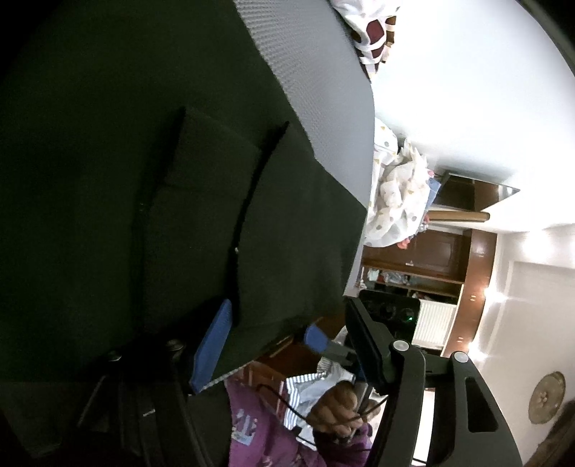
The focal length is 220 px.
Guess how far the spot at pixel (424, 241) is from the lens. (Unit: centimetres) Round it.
Around 348 centimetres.
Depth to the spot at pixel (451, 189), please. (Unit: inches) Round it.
That's 60 inches.
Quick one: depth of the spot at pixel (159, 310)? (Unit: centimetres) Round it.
Its depth is about 9 centimetres.
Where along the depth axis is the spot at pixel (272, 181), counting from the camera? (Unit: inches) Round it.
It's 6 inches away.
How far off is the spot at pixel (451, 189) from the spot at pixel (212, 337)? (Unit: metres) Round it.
I get 2.13 metres.
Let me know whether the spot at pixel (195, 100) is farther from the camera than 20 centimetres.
no
